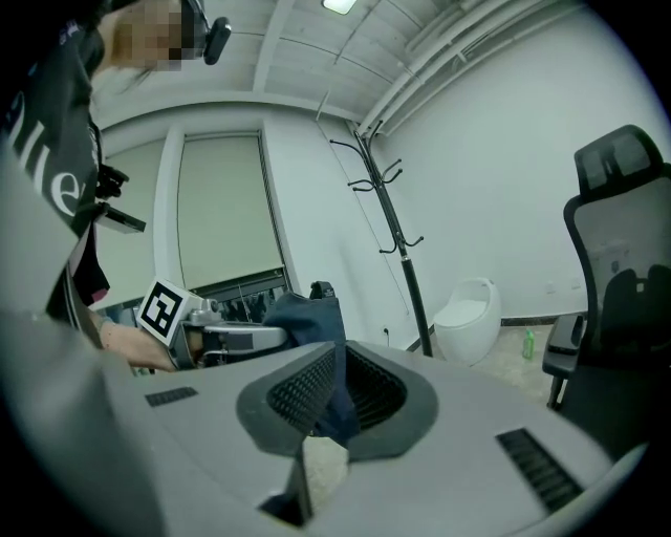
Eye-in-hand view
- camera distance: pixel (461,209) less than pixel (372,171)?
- No
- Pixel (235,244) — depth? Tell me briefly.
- From the lens, pixel (235,244) is about 3.6 ft away.
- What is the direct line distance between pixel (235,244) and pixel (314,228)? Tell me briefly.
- The distance of pixel (235,244) from pixel (314,228) is about 2.1 ft.
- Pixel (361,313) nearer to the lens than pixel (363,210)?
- Yes
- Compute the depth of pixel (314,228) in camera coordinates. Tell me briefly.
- From the lens, pixel (314,228) is about 4.0 ft away.
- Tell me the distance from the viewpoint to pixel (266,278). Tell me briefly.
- Pixel (266,278) has a depth from the camera of 3.9 ft.
